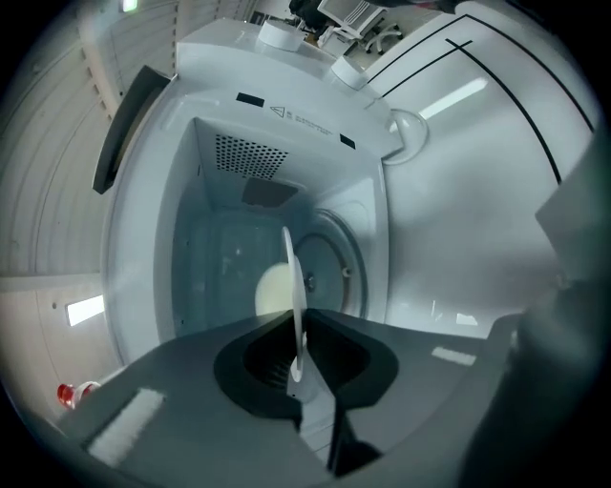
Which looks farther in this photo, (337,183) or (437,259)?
(337,183)

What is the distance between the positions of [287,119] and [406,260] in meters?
0.190

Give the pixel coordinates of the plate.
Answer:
[297, 287]

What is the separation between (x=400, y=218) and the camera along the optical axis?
159 millimetres

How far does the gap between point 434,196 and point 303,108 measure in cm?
16.1

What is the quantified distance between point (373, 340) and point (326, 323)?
0.100 feet

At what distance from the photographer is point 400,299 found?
6.01 inches

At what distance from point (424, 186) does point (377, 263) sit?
108 mm

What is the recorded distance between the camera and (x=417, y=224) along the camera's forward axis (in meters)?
0.142

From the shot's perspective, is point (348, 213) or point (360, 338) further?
point (348, 213)

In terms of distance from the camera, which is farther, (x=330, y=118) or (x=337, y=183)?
(x=337, y=183)

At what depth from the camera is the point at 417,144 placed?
0.131 metres

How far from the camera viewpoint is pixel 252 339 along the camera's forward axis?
0.061 meters

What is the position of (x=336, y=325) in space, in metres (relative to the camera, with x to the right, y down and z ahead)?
(0.019, 0.050, 0.078)

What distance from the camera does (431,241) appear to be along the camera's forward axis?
5.02 inches

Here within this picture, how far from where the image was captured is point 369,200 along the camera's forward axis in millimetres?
152

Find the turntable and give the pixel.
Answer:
(339,258)

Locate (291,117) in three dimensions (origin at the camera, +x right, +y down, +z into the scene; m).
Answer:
(-0.011, -0.101, 0.095)

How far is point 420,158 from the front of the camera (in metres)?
0.133
